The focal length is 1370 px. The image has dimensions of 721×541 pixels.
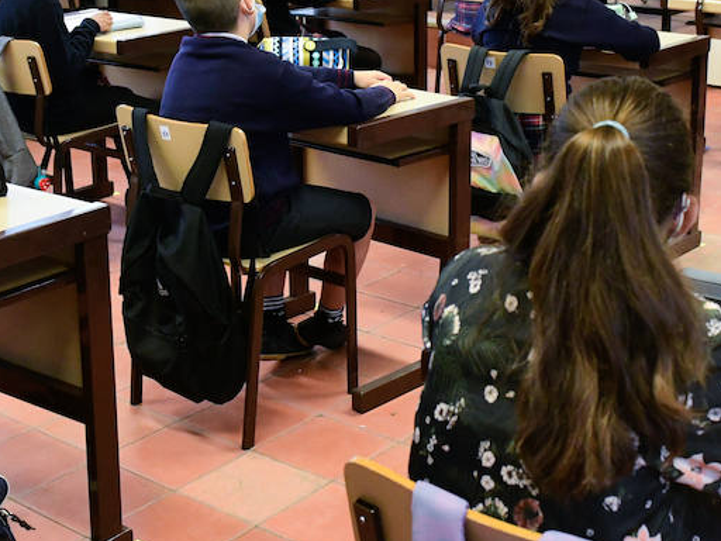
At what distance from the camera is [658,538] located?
1.44 meters

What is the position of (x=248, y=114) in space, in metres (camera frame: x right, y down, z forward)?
(-0.27, -0.37, 3.25)

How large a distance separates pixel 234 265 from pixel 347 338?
51cm

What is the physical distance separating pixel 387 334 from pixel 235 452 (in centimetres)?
84

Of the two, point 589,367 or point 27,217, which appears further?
point 27,217

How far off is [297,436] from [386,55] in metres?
3.39

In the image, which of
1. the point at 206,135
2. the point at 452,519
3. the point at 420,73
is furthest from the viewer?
the point at 420,73

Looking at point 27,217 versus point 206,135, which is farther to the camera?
point 206,135

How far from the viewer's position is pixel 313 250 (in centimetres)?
336

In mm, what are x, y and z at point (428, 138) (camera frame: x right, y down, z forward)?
(185, -357, 3692)

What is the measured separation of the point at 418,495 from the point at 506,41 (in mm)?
3187

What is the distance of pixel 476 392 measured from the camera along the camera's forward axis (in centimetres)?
147

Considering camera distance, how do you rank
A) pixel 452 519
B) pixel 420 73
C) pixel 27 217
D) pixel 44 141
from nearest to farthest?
pixel 452 519, pixel 27 217, pixel 44 141, pixel 420 73

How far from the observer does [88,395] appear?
105 inches

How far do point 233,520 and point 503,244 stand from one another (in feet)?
5.36

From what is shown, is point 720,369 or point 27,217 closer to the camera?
point 720,369

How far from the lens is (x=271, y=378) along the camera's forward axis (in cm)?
370

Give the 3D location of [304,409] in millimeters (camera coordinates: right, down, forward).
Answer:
(-140, 350, 3494)

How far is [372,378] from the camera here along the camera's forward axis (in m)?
3.65

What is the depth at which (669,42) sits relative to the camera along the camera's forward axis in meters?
4.58

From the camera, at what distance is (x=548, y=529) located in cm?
146

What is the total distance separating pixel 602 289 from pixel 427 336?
27 centimetres

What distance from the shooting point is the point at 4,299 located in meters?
2.47
